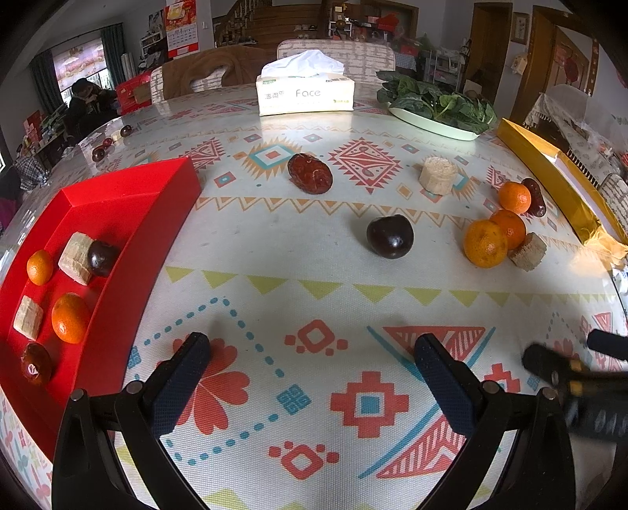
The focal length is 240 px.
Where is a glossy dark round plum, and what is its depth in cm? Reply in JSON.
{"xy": [389, 236], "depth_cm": 13.1}
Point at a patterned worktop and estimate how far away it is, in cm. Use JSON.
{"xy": [314, 275], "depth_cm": 14.1}
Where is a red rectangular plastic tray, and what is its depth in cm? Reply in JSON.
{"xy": [130, 220], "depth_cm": 16.9}
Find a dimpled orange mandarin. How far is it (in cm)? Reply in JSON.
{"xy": [485, 243], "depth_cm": 12.4}
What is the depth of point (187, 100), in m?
0.441
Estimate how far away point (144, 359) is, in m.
0.106
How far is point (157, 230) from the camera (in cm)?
13.4
